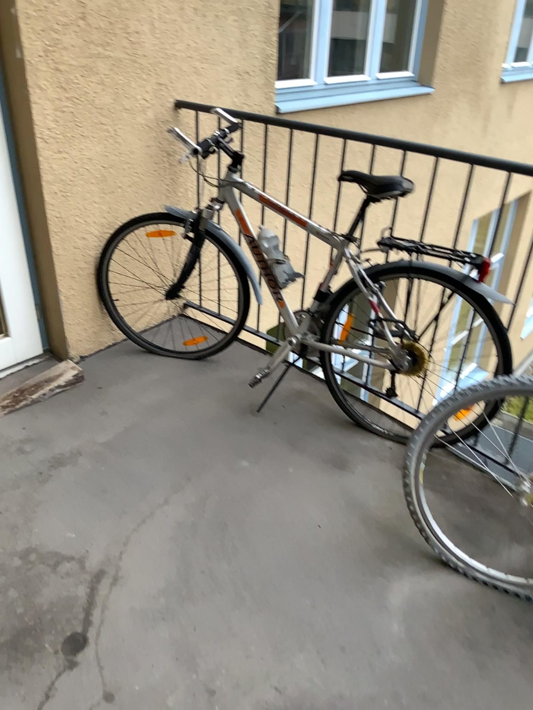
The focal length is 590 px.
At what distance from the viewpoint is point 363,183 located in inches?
79.8

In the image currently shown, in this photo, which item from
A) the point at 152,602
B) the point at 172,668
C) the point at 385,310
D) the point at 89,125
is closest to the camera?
the point at 172,668

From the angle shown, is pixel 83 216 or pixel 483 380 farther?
pixel 83 216

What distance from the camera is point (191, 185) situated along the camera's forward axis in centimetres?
287

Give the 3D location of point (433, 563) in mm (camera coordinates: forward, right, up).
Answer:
(1717, 489, -629)

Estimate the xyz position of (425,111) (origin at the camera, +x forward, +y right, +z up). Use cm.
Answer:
(439, 119, 176)

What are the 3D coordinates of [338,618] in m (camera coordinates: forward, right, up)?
(1.54, 0.19, -0.71)

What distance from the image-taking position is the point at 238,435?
2.20 metres

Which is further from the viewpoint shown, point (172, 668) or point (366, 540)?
point (366, 540)

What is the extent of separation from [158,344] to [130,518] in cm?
108

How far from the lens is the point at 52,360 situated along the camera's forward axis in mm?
2643

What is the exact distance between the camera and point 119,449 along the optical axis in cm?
211

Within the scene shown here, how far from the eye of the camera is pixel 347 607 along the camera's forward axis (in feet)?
5.16

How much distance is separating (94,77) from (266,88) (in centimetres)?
106

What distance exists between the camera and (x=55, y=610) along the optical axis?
60.6 inches

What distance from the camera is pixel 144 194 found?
2678 mm

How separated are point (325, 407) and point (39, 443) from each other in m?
1.09

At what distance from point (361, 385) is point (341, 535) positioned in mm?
692

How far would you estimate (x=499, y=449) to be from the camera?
1.91 metres

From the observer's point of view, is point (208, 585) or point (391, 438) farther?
point (391, 438)

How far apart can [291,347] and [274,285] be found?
0.82 ft

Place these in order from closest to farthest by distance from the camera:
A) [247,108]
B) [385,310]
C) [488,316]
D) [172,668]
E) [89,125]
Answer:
[172,668] → [488,316] → [385,310] → [89,125] → [247,108]

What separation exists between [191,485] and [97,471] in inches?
13.0
